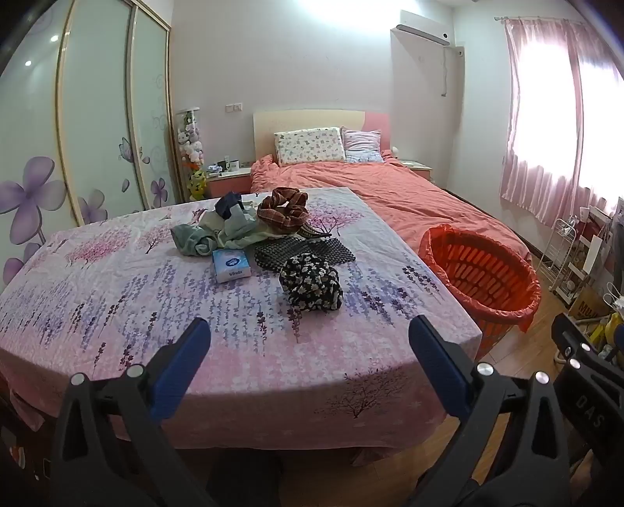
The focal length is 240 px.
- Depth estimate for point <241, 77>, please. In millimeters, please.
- Roughly 1829 millimetres
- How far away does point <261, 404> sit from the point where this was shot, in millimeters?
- Roughly 199 millimetres
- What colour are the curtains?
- The curtains are pink.
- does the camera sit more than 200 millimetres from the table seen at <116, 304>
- Yes
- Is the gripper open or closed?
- The gripper is open.
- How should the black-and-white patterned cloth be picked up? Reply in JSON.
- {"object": "black-and-white patterned cloth", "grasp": "pinch a raised fold from above", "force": "gentle but firm", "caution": "avoid gripping the bedspread-like cover underneath"}
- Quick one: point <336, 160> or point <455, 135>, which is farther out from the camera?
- Point <455, 135>
